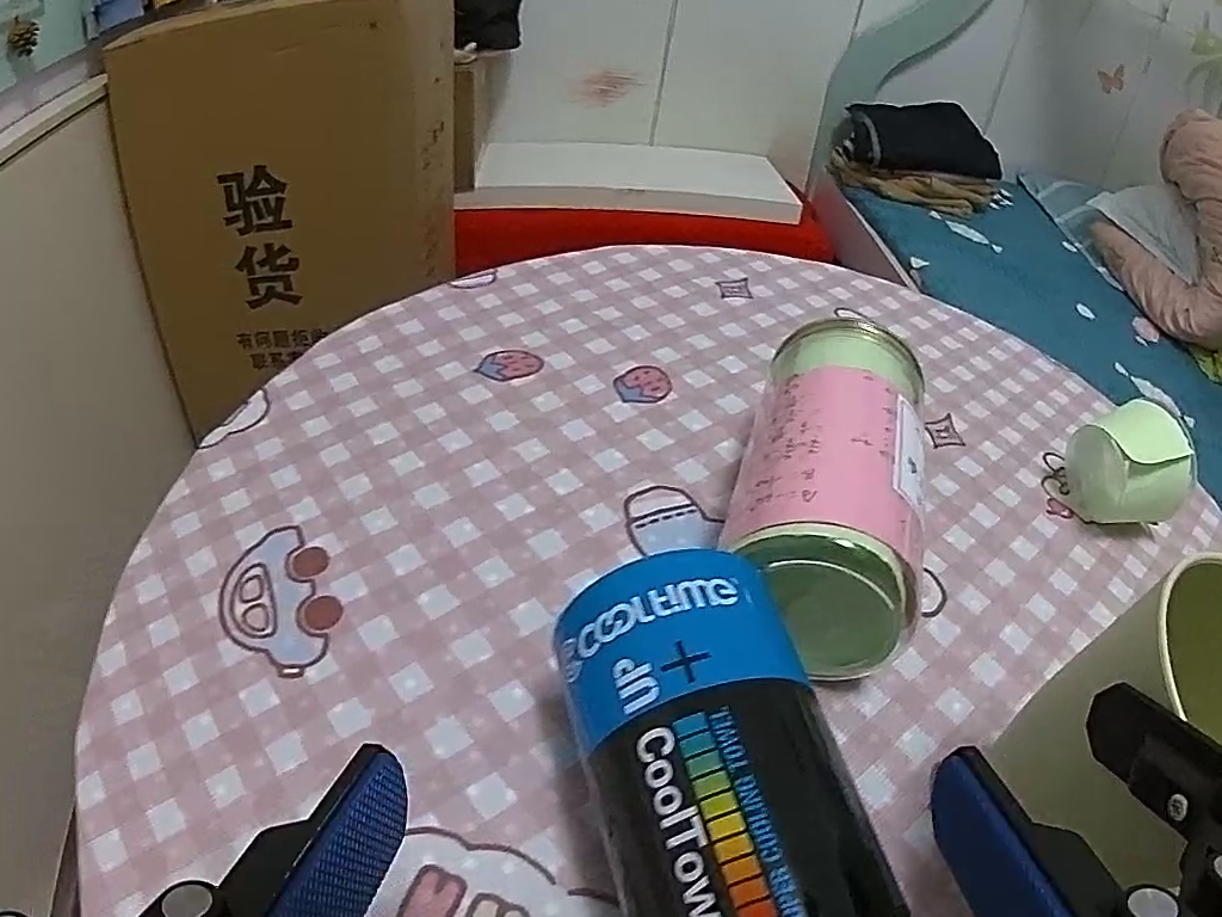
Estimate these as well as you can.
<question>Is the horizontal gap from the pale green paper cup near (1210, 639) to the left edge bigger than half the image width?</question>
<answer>yes</answer>
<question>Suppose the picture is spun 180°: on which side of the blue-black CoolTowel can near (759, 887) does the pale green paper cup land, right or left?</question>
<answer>left</answer>
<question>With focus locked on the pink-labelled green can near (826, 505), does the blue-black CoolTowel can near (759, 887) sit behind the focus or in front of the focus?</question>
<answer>in front of the focus</answer>
